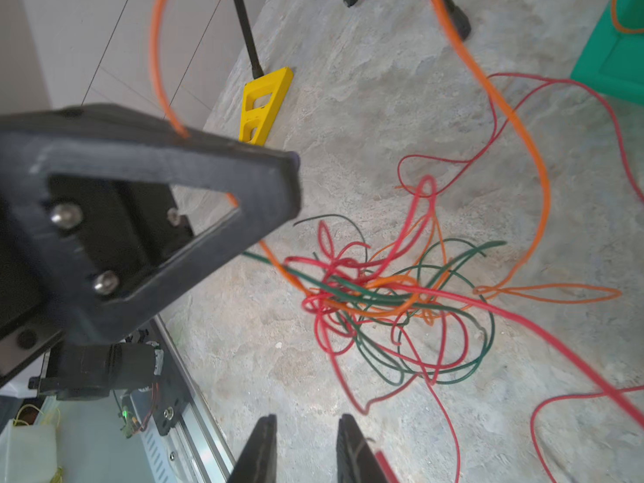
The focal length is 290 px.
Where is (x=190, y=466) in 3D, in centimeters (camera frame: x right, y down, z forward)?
(-17.0, 27.1, 35.1)

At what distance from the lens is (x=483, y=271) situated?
244 millimetres

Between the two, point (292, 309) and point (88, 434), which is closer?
point (292, 309)

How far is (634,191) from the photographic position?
0.211 metres

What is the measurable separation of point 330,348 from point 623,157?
26.1 cm

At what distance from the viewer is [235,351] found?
1.216 ft

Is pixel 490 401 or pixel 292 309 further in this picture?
pixel 292 309

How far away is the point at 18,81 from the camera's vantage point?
0.457 meters

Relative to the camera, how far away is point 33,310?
0.089m

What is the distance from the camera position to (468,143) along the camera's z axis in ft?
0.926

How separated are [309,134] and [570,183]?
28.5cm

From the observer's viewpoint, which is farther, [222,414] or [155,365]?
[155,365]

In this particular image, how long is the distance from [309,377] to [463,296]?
0.169 metres

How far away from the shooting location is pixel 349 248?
320 mm

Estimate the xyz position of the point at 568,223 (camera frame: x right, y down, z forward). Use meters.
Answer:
(0.178, -0.012, 0.225)

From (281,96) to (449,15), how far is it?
0.791 ft

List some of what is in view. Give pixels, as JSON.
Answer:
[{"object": "red strand", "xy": [390, 474]}]

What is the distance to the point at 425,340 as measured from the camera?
252 millimetres
